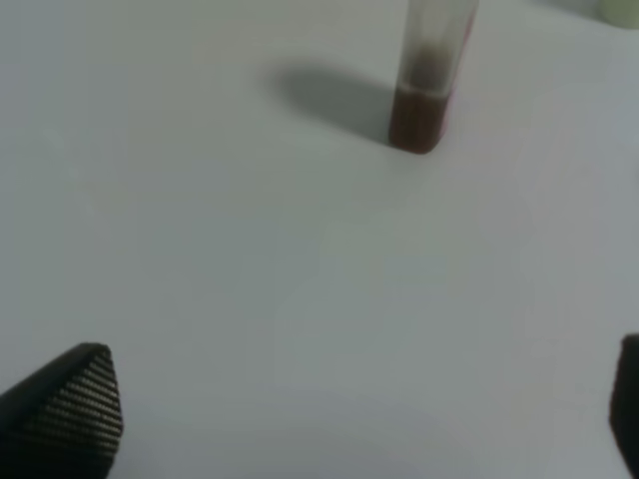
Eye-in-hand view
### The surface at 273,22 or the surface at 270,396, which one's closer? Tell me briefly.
the surface at 270,396

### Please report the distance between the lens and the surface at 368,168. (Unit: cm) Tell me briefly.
Approximately 42.7 centimeters.

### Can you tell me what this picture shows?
It shows a plain pale surface with a partly cut-off object at the top that is clear above and dark reddish-brown below, a bit of something pale green in the top right corner, and dark gripper fingers at the lower edges.

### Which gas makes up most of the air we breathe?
Nitrogen

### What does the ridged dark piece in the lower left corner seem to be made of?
It seems to be made of black rubber or plastic.

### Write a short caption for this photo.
Gripper above a nearly empty pale surface

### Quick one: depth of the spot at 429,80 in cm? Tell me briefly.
Somewhere near 38.5 centimeters.

